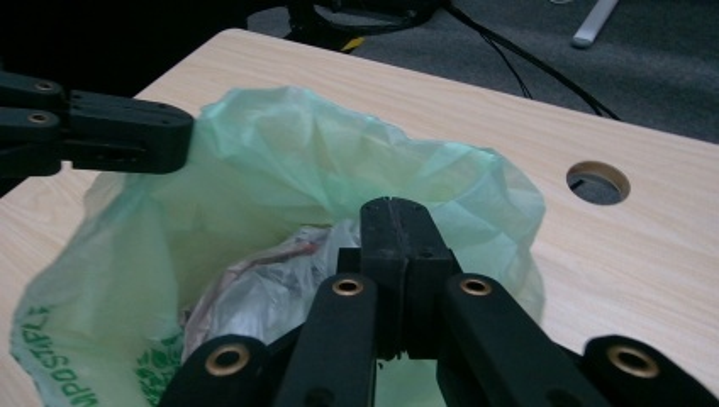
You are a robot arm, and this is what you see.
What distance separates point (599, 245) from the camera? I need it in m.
0.287
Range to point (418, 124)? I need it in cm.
39.2
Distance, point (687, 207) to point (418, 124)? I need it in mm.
241
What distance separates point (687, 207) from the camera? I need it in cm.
29.5
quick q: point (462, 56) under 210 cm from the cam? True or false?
true
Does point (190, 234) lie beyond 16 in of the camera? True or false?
false
